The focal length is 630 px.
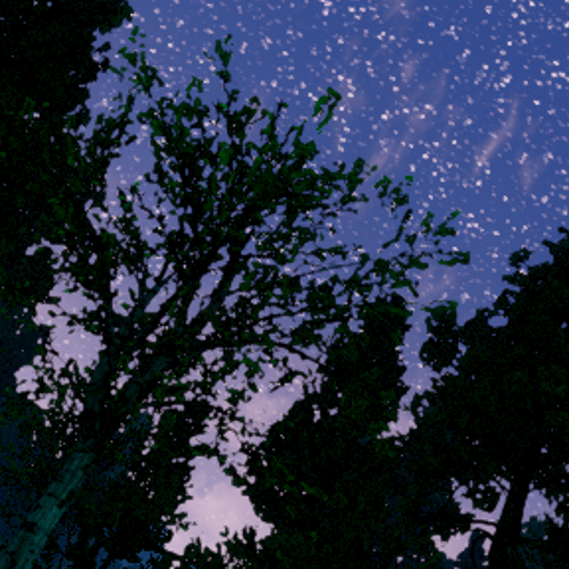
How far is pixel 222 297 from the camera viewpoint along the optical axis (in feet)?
76.3

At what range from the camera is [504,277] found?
1014 inches

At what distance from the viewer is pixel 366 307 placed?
2173cm

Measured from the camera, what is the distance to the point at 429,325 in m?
46.5
